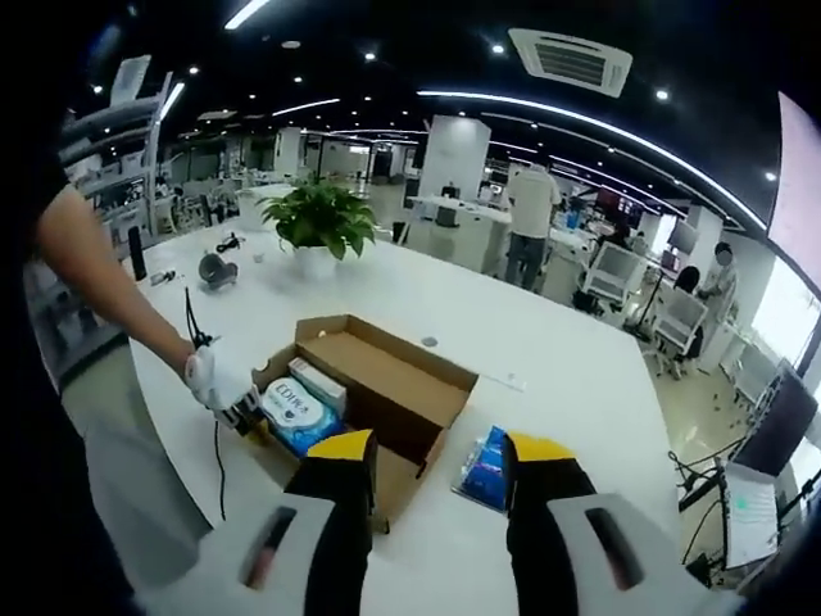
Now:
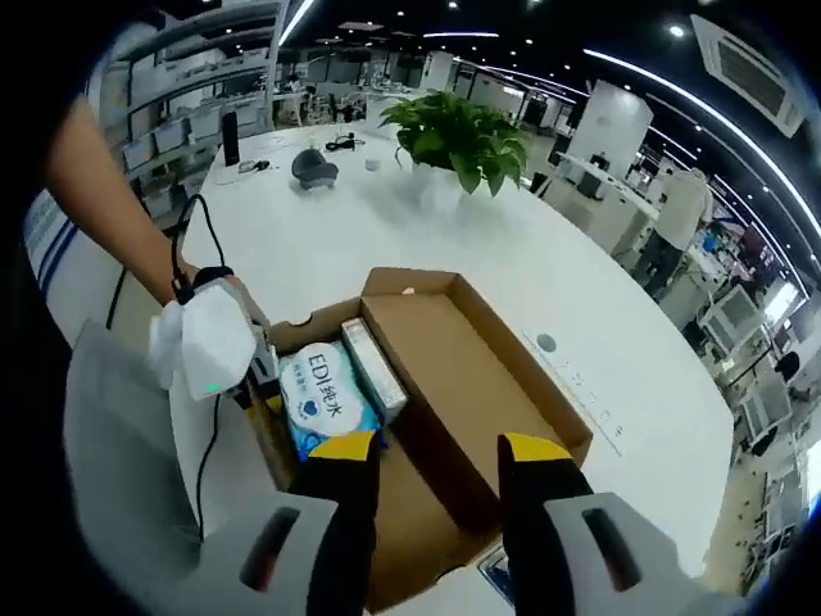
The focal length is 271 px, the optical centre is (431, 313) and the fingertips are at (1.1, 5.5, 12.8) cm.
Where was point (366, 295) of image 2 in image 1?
[298, 341]
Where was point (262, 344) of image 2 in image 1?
[252, 380]
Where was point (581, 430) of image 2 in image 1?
[469, 377]
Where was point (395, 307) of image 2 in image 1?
[319, 342]
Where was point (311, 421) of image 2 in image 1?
[293, 421]
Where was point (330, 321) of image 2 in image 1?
[280, 363]
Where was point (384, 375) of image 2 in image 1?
[327, 382]
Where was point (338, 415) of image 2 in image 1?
[308, 412]
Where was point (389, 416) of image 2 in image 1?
[340, 407]
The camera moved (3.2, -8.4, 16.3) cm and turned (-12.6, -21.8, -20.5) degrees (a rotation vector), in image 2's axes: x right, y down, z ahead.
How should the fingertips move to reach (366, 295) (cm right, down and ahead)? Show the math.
Same point in image 1: (298, 341)
Lens distortion: too large to triangulate
Depth ≈ 31.0 cm
Right of the camera ≈ -7.6 cm
Down from the camera ≈ -2.1 cm
Offset = (right, down, depth) - fingertips = (-7.6, -2.1, 31.0) - (1.1, 5.5, 12.8) = (-8.7, -7.6, 18.2) cm
Would the fingertips close on that exact spot? no
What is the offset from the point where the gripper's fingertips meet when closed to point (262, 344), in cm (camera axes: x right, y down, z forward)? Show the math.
Same point in image 1: (252, 380)
Lens distortion: too large to triangulate
Depth ≈ 21.3 cm
Right of the camera ≈ -15.5 cm
Down from the camera ≈ 2.9 cm
Offset = (right, down, depth) - fingertips = (-15.5, 2.9, 21.3) - (1.1, 5.5, 12.8) = (-16.6, -2.6, 8.5) cm
Would the fingertips close on that exact spot? no
